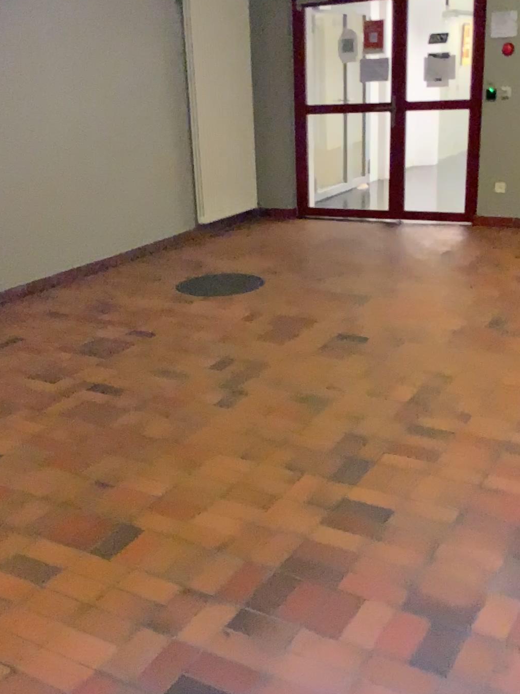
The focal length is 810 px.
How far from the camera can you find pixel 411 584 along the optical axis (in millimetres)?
2476

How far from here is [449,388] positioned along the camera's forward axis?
3.92 meters

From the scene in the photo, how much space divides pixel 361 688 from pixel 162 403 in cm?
205

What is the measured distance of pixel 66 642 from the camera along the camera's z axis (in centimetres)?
227

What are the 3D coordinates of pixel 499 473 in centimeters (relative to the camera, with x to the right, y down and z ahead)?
(91, 48, 312)

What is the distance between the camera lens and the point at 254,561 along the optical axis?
262 cm

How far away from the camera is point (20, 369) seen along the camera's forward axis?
442 centimetres

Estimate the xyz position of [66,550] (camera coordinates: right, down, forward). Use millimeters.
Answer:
(-651, 682, 2709)

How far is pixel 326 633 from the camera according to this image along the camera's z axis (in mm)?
2269

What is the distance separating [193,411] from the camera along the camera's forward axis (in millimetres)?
3791

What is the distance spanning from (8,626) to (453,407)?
218 cm

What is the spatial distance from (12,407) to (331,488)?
1.71m

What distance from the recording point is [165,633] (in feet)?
7.52

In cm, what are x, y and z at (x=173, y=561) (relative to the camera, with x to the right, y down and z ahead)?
(-28, 70, 263)

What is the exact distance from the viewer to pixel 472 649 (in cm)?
219
